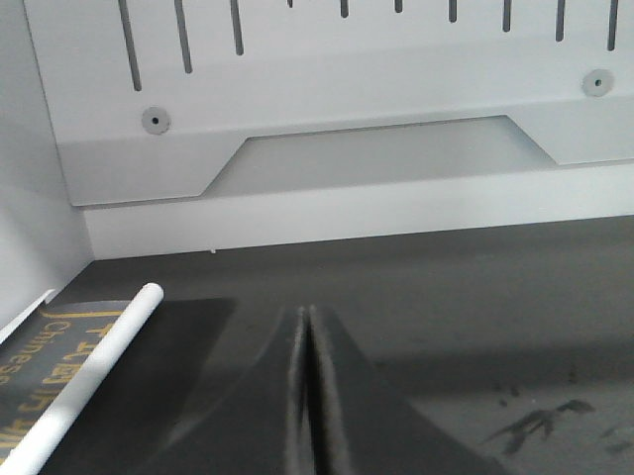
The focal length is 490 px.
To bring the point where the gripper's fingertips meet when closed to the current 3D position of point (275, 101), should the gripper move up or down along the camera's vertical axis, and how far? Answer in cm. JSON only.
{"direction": "up", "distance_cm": 24.6}

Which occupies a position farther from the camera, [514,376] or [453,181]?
[453,181]

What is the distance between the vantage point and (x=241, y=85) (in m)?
0.92

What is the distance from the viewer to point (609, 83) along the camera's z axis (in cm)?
93.1

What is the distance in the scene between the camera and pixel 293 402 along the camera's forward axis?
0.08m

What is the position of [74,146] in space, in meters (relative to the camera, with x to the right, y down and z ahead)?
(-0.444, -0.131, 0.950)

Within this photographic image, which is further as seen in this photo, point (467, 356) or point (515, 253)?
point (515, 253)

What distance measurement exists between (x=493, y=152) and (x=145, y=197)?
70.8 centimetres

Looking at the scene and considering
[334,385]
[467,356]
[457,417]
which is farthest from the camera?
[467,356]

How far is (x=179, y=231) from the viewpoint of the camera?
103.8 cm

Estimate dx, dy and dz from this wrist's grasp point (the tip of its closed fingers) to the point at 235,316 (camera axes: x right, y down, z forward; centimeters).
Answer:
(-10.9, 12.9, 64.1)

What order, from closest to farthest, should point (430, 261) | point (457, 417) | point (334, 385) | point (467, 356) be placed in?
point (334, 385) → point (457, 417) → point (467, 356) → point (430, 261)

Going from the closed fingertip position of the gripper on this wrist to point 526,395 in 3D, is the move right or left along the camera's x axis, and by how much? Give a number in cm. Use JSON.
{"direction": "right", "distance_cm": 23.8}

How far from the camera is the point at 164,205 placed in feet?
3.34

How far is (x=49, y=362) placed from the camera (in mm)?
674

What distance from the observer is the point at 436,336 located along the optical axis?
25.78 inches

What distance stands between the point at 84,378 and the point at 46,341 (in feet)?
0.66

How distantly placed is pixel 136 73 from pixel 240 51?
0.20m

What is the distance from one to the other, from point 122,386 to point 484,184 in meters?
0.77

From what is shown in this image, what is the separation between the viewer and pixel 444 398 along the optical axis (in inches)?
21.16

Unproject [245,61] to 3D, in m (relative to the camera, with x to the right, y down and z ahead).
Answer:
(-0.111, -0.284, 0.909)

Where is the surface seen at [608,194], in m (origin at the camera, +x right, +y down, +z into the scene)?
(0.628, -0.042, 1.017)

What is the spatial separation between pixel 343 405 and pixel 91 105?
0.97 metres

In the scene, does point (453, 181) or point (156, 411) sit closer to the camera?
point (156, 411)

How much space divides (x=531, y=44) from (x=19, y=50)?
912 mm

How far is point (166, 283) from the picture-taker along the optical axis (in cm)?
90.3

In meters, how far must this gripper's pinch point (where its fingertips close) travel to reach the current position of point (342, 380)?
0.04
